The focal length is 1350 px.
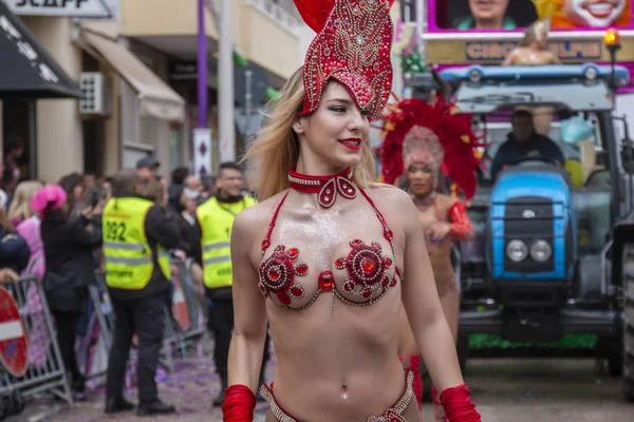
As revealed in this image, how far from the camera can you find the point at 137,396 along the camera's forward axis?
36.6 feet

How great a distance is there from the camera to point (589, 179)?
11344 millimetres

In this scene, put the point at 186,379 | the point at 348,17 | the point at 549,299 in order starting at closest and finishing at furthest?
the point at 348,17, the point at 549,299, the point at 186,379

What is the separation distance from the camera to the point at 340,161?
421cm

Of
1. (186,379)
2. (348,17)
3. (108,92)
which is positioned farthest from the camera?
(108,92)

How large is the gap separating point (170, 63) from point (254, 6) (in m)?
3.18

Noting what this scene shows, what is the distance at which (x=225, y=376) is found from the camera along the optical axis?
1045 cm

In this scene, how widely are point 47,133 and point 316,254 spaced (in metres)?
18.5

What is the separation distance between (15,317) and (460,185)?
3442 mm

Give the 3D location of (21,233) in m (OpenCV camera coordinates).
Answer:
(-2.46, 0.19, 11.27)

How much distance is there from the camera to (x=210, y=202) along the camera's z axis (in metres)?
10.7

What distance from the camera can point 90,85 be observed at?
23281mm

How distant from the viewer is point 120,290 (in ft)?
34.6

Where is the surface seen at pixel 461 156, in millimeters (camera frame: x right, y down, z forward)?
(962, -363, 9039)

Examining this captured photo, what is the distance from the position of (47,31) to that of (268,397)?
60.0 ft

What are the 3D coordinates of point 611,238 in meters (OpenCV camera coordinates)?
(2.39, 0.23, 10.98)

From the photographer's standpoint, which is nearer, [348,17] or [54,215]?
[348,17]

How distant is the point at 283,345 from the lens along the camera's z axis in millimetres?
4203

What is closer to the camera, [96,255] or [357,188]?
[357,188]

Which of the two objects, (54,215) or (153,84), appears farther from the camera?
(153,84)

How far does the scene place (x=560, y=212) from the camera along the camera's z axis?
10422 mm

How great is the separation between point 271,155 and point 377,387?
87cm

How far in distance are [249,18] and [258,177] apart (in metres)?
28.1
